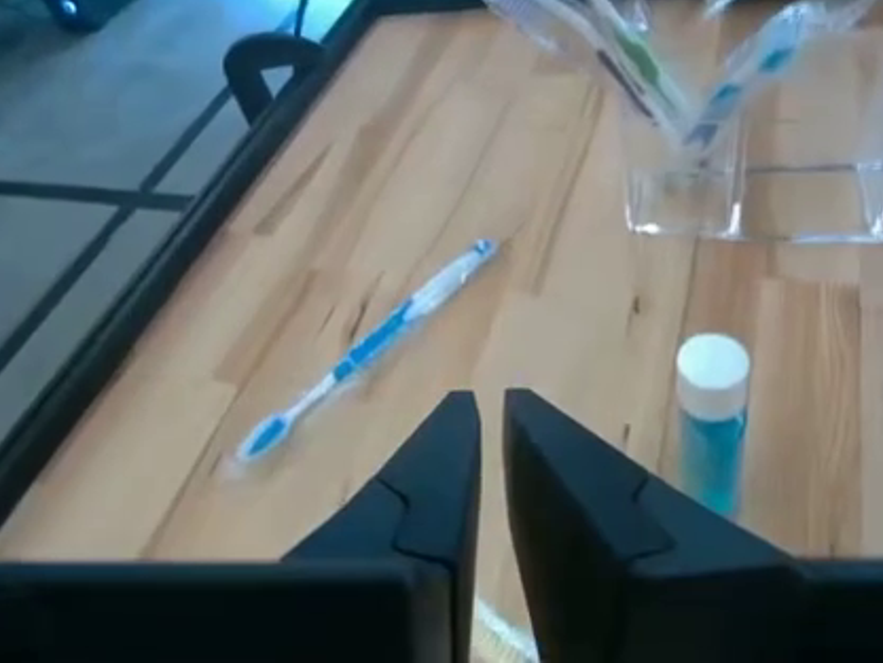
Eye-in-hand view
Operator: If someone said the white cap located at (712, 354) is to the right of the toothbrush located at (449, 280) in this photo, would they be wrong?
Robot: no
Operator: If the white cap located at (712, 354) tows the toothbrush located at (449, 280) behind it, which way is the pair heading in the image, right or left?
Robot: right
